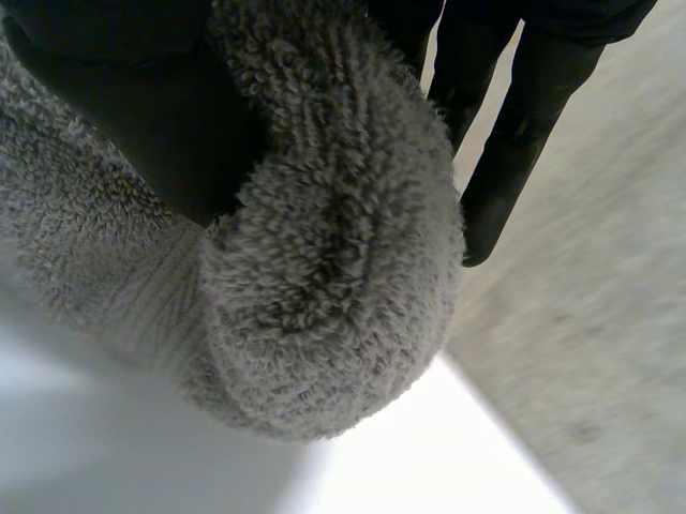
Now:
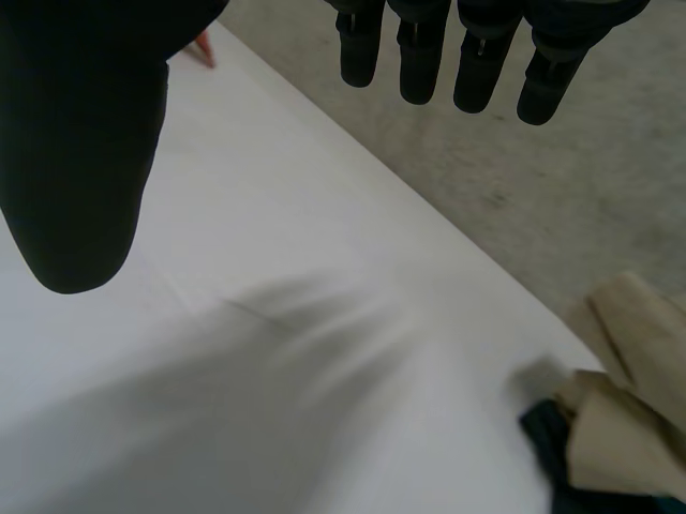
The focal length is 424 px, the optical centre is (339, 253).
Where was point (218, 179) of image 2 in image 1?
[285, 462]
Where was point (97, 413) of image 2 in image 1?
out of view
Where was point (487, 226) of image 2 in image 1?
[569, 463]
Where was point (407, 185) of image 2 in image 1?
[467, 383]
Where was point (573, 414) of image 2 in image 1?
out of view
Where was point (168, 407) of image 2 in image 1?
out of view
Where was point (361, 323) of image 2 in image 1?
out of view
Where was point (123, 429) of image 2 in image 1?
out of view
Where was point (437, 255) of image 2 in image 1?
out of view
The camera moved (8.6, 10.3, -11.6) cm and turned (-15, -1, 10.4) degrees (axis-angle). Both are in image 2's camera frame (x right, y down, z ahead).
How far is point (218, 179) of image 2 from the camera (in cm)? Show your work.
Match in image 1: (285, 462)
Lens distortion: small
Without the rotation = (285, 462) rotated by (15, 1, -10.4) degrees = (323, 343)
Shift in y = 343 - 179 = 164 px
Pixels from centre = 343 - 253 = 90 px
Depth = (focal length * move down - pixels from centre * move ahead) / shift = (424 * 10.3 - 90 * (-11.6)) / 164 = (4367.2 - (-1044)) / 164 = 5411.2 / 164 = 33.0 cm
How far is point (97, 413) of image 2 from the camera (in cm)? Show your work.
Match in image 1: out of view, so can't triangulate
Depth by eye ~ 14.6 cm
